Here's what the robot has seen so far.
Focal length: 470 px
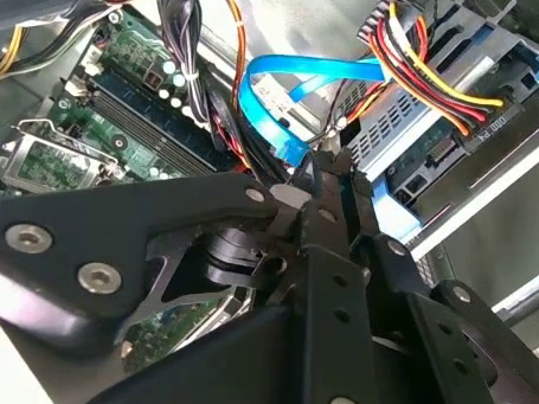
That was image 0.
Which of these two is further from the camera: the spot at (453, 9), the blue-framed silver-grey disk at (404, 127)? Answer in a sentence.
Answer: The spot at (453, 9) is the more distant one.
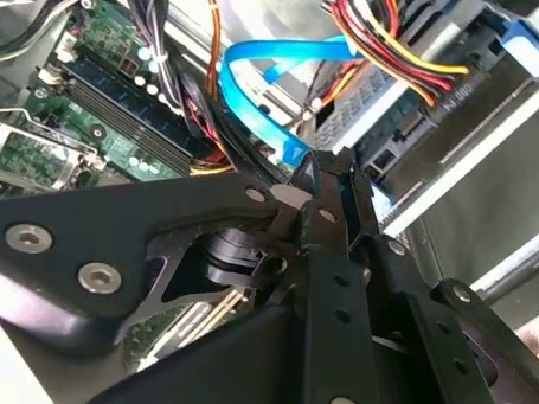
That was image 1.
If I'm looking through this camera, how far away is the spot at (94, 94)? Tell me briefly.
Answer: Estimated at 0.298 meters.
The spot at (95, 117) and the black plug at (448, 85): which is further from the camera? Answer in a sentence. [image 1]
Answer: It would be the spot at (95, 117).
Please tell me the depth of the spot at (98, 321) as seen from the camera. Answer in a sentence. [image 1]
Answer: The spot at (98, 321) sits about 0.066 meters away.
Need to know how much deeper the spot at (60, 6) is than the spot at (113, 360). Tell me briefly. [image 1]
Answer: Around 0.220 meters deeper.
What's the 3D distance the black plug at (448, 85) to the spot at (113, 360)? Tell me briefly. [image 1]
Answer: Looks like 0.137 meters.
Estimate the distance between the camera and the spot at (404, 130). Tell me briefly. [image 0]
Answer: Close to 0.186 meters.
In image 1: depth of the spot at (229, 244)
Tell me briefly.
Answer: 0.108 meters or so.
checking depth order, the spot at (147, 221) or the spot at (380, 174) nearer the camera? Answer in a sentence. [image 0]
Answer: The spot at (147, 221) is the nearer one.
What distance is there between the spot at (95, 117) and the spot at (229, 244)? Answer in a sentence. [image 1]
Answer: I'd say 0.259 meters.
